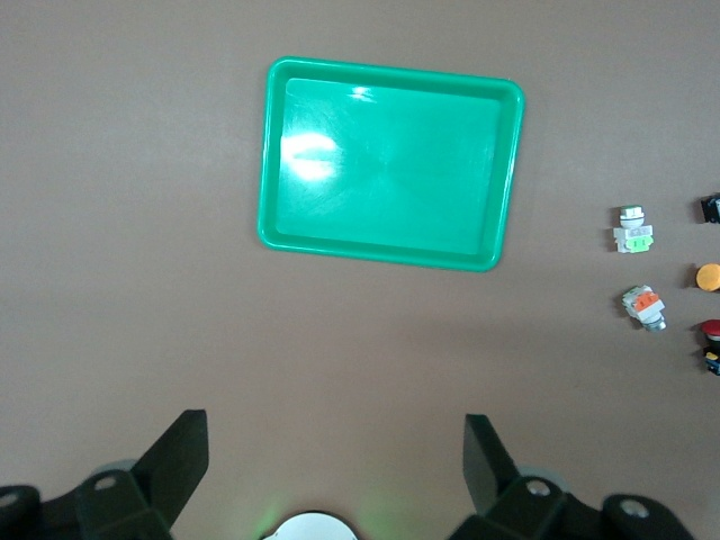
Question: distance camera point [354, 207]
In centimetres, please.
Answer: Point [354, 207] sits about 61.6 cm away.

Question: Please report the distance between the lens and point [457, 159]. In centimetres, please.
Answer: 60.1 cm, roughly.

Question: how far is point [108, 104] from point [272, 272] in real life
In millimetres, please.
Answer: That's roughly 323 mm.

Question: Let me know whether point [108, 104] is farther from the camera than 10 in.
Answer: yep

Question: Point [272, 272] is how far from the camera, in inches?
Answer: I'd say 25.0 in.

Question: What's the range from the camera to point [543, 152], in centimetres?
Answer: 59.9 cm, roughly.

